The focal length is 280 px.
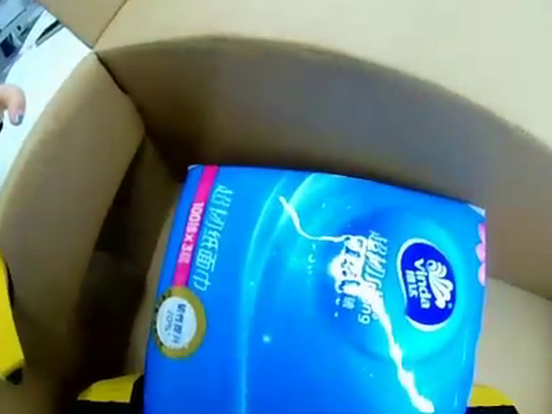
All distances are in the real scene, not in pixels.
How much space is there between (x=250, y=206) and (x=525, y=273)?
0.132 metres

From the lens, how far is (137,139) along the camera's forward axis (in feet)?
0.287

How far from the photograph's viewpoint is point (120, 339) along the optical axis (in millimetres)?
96

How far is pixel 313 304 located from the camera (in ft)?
0.210

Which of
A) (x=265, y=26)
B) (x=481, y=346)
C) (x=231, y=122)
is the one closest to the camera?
(x=265, y=26)

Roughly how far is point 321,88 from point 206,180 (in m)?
0.041

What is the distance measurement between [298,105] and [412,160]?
34mm

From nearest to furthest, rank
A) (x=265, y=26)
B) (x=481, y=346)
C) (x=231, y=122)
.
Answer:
(x=265, y=26) → (x=231, y=122) → (x=481, y=346)

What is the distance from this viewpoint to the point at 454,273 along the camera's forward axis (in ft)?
0.219

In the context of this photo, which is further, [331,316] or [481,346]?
[481,346]

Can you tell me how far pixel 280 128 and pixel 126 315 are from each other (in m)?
0.094

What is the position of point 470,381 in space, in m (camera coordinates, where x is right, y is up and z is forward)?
(0.057, -0.047, 0.055)

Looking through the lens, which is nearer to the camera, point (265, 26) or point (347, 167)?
point (265, 26)

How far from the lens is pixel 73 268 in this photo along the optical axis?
0.069m

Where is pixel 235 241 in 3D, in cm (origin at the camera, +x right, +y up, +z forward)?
(-1.0, -0.9, 7.2)

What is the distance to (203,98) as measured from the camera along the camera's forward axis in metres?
0.073

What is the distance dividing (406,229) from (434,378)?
0.041m

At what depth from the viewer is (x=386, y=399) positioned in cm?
5.3

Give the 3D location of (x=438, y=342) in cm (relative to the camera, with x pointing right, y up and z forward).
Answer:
(4.3, -3.4, 5.9)

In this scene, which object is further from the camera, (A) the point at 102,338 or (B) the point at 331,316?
(A) the point at 102,338

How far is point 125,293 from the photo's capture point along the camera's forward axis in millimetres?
99

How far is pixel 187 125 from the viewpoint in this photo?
86mm
